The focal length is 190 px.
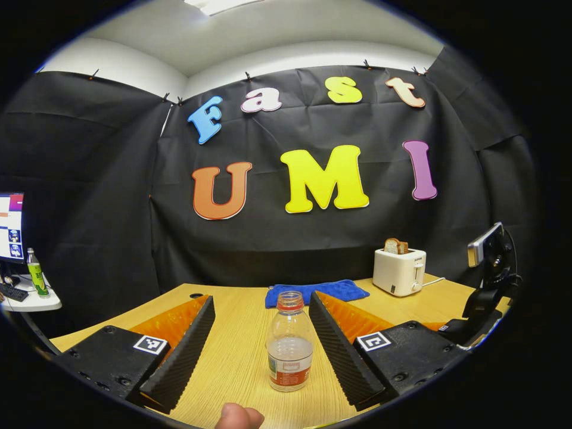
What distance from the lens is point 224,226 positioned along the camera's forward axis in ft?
2.38

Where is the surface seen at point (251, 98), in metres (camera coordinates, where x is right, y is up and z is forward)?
(-0.155, 0.679, 0.799)

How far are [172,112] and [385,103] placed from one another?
1.20 metres

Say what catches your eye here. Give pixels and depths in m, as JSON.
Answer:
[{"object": "bottle", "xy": [289, 349], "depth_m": 0.171}]

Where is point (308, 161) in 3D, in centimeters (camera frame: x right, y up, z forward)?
(9.3, 23.3, 71.6)

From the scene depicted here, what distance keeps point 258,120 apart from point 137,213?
748 mm

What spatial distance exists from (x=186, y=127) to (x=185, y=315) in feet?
3.48

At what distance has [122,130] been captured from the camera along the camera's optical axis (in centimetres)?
59.3

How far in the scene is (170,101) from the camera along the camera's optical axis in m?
0.86

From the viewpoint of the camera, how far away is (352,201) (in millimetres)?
692

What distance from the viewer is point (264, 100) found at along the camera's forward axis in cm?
79.2

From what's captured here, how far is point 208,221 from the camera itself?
2.413 ft

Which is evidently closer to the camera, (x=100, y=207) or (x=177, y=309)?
(x=177, y=309)

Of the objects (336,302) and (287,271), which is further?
(287,271)

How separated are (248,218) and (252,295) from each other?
1.073ft

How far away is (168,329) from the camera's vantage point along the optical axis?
3.03 inches

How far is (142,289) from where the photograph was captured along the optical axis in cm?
61.8

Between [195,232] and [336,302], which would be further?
[195,232]
